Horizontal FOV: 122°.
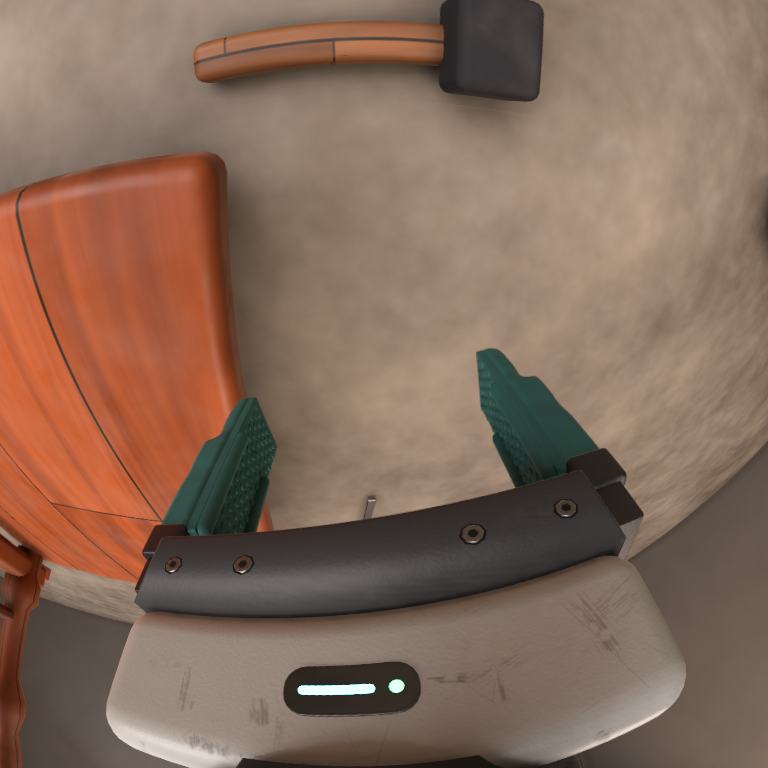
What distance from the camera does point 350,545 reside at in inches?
2.38

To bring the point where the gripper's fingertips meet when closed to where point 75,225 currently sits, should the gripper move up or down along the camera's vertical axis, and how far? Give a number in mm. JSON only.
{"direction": "up", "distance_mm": 72}

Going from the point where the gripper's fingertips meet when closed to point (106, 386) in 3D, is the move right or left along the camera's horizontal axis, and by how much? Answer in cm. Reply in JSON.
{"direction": "left", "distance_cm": 14.6}

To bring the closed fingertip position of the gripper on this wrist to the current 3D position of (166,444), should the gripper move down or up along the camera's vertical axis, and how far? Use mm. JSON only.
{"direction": "down", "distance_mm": 30}

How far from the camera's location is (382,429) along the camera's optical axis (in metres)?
0.434

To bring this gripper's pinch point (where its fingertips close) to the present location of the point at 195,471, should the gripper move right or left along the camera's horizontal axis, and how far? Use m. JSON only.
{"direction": "left", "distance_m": 0.057}

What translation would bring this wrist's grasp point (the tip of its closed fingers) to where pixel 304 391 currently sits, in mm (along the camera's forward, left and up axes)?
(222, 78, 0)

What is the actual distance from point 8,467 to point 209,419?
258 millimetres

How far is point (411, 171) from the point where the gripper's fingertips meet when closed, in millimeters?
187

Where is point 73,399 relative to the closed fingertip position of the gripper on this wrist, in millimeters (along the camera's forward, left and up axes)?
(5, 179, -1)

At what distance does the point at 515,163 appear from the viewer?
0.768 ft

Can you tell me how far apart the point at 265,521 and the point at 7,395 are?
0.231m

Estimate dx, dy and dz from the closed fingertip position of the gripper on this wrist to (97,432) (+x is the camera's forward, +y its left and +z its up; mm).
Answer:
(26, 179, -23)

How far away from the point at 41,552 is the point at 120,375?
0.539 meters

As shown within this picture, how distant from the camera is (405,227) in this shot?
0.267 meters

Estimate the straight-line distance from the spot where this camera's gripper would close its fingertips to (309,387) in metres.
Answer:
0.231

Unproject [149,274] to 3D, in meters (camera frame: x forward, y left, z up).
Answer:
(0.121, 0.096, 0.045)

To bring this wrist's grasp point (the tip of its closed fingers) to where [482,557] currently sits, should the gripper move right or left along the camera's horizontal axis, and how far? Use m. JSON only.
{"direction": "right", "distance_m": 0.022}

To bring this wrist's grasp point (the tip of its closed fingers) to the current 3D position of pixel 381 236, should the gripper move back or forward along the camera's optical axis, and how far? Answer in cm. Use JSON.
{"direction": "forward", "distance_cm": 11.7}

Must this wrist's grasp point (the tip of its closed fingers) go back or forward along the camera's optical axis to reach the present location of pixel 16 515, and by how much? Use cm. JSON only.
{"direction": "forward", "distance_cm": 10.7}
